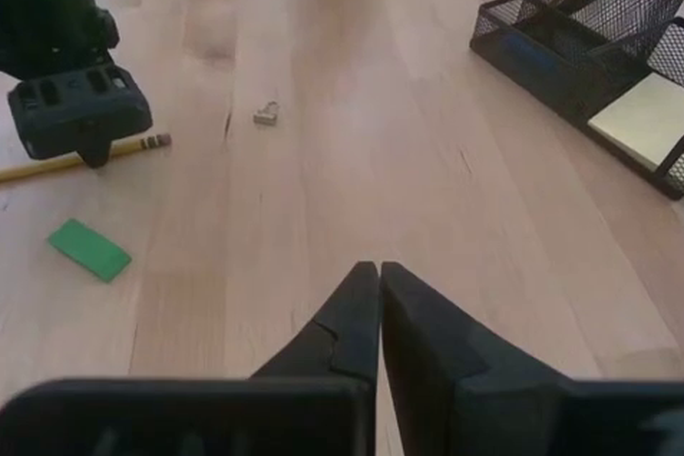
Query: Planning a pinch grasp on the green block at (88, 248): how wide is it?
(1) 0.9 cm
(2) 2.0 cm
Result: (2) 2.0 cm
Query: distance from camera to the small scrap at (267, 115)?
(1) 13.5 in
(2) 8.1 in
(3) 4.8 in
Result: (1) 13.5 in
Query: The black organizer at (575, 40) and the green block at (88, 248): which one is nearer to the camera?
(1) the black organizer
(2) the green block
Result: (2) the green block
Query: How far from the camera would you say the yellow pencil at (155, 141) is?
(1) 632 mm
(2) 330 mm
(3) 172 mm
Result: (2) 330 mm
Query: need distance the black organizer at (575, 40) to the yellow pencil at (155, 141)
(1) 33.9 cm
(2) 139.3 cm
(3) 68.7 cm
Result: (1) 33.9 cm
